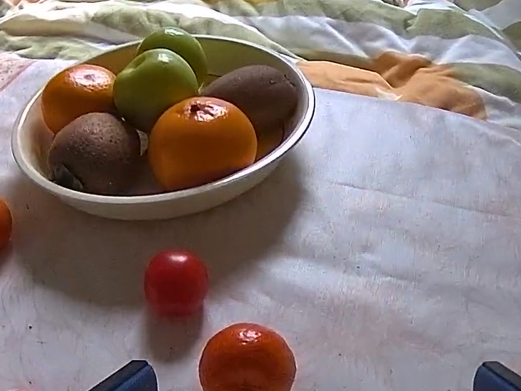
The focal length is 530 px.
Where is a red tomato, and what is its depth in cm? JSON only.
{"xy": [174, 274], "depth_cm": 24.4}
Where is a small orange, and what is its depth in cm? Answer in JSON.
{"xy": [245, 361], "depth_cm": 20.5}
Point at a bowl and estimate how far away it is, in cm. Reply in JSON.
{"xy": [146, 203], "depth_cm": 26.1}
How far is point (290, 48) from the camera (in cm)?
83.7
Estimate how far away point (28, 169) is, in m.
0.273
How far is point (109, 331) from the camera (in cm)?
24.7
